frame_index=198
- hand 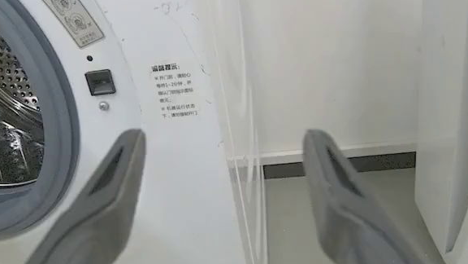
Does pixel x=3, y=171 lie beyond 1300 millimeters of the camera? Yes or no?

No

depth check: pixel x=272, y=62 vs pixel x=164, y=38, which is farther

Pixel x=272, y=62

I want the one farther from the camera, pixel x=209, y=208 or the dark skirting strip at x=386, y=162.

The dark skirting strip at x=386, y=162

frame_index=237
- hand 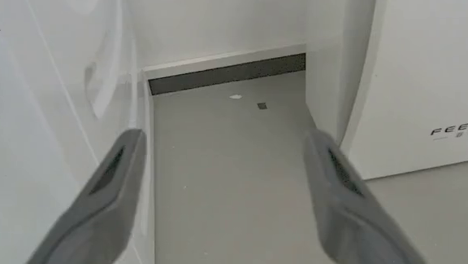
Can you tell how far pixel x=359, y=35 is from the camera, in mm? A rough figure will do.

Around 491 millimeters

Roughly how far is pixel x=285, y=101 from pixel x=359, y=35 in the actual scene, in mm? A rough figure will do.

Around 332 millimeters

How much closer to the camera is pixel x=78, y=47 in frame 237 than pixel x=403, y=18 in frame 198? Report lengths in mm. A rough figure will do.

428 millimeters

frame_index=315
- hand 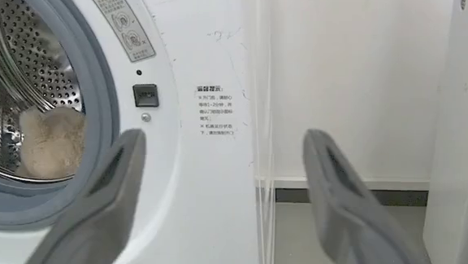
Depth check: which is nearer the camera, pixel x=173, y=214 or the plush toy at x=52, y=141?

Pixel x=173, y=214

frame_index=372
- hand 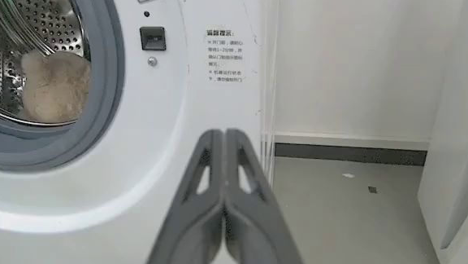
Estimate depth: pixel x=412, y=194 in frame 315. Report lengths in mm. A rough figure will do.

Around 943 millimeters

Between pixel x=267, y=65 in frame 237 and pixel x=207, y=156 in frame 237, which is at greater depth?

Pixel x=267, y=65 in frame 237

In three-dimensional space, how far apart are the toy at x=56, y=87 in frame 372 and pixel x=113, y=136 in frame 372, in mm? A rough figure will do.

Around 218 millimeters

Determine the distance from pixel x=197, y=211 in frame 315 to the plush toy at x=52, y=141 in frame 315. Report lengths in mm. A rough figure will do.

Around 313 millimeters

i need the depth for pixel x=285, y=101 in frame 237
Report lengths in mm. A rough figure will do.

Around 815 millimeters

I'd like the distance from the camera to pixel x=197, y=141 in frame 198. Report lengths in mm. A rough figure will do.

Around 341 millimeters

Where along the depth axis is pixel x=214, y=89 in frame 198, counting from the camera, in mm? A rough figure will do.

Around 320 millimeters

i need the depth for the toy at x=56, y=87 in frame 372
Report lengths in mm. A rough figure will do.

Around 580 millimeters

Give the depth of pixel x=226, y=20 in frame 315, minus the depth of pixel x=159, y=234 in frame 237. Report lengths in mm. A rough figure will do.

-291 millimeters

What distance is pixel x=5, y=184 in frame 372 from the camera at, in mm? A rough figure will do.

Around 487 millimeters

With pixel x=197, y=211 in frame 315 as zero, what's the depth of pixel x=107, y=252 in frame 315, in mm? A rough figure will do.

Around -313 millimeters

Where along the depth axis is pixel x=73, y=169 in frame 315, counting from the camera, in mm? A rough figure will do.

Around 589 millimeters

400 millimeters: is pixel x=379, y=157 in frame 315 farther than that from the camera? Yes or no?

Yes

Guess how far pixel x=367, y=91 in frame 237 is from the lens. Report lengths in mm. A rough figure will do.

Around 498 millimeters

